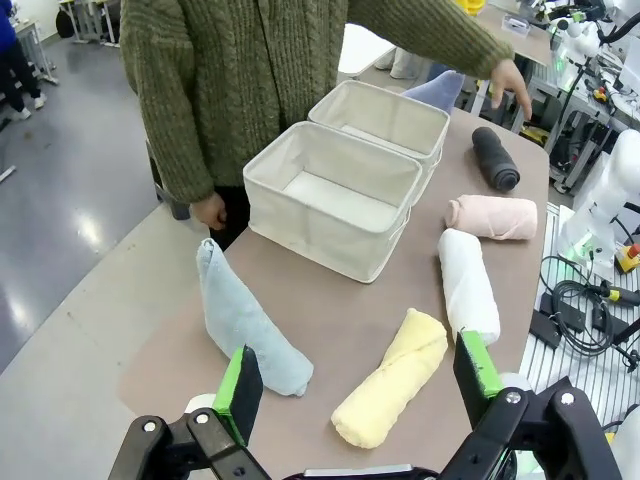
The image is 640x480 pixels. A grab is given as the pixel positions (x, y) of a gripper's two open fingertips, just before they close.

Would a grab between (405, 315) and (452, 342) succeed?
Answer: No

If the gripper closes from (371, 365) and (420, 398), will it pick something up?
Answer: Yes

